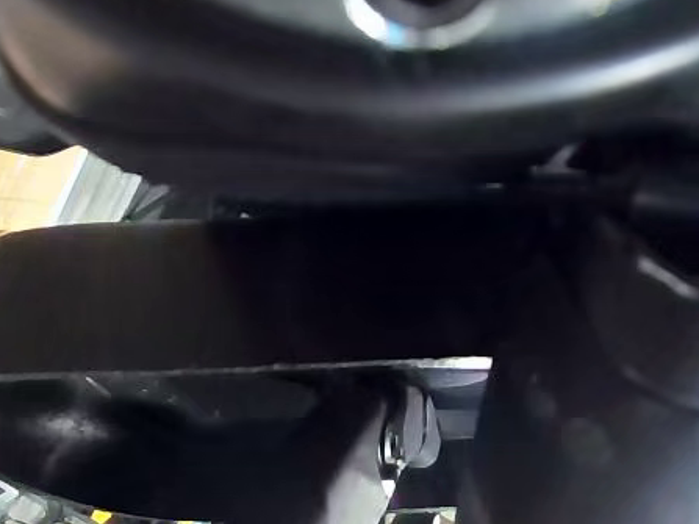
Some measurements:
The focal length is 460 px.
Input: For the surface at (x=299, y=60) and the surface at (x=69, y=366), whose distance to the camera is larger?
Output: the surface at (x=69, y=366)
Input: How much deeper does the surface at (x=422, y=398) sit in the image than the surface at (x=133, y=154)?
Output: around 70 mm
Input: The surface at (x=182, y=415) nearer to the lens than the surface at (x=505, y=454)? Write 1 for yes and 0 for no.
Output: 0
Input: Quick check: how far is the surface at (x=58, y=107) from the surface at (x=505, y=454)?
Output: around 70 mm
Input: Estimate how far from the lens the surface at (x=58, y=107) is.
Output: around 60 mm
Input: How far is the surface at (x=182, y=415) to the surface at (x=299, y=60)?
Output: around 181 mm
